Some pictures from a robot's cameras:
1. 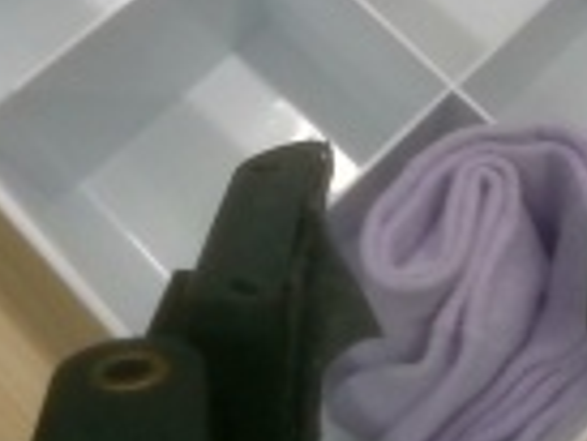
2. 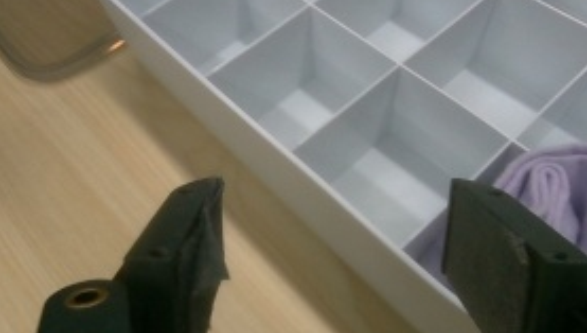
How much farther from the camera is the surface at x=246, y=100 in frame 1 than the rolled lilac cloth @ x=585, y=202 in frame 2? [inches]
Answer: 3.2 inches
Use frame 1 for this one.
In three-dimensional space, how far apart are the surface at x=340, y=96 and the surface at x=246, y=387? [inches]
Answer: 6.9 inches
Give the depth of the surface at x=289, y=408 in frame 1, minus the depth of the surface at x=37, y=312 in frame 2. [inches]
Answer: -5.9 inches
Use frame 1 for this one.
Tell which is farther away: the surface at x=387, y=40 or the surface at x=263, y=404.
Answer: The surface at x=387, y=40
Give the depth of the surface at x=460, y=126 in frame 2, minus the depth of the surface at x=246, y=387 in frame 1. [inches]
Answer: 5.3 inches
